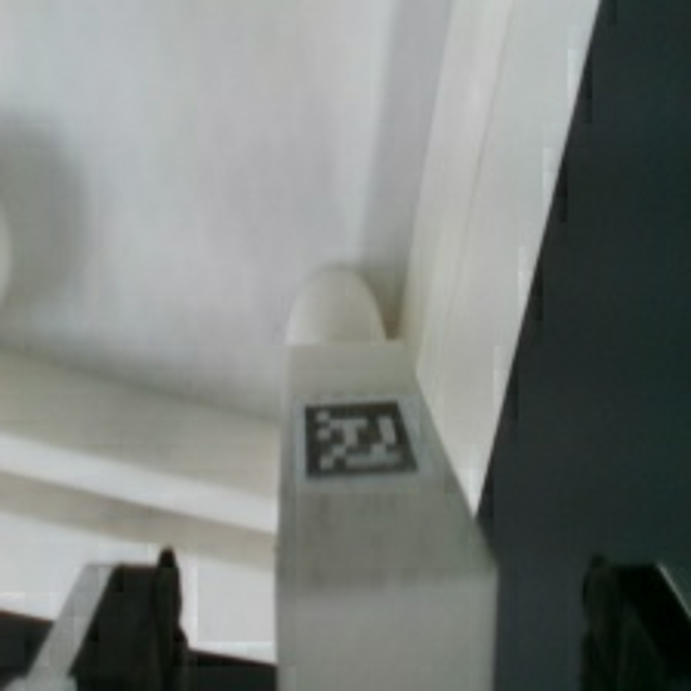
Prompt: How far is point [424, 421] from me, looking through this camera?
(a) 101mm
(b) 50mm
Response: (a) 101mm

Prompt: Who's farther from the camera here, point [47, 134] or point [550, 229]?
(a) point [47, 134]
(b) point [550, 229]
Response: (b) point [550, 229]

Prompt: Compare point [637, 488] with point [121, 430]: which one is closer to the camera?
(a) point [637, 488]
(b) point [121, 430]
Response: (b) point [121, 430]

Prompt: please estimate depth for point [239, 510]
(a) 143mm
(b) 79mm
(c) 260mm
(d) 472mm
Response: (a) 143mm

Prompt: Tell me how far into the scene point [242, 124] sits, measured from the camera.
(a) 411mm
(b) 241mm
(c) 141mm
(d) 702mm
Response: (c) 141mm

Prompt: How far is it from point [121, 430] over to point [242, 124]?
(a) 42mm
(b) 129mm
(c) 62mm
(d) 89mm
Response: (c) 62mm

